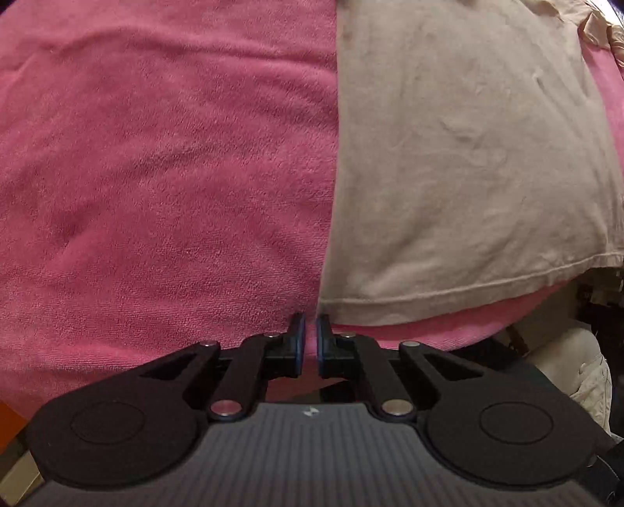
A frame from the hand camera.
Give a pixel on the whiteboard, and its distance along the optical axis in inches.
not in the image
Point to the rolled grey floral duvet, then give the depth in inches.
no rolled grey floral duvet visible
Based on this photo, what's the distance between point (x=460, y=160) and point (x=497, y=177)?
1.4 in
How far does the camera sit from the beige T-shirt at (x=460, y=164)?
6.8 in
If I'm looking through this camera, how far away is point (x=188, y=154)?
5.7 in
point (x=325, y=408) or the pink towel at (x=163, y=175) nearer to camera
point (x=325, y=408)
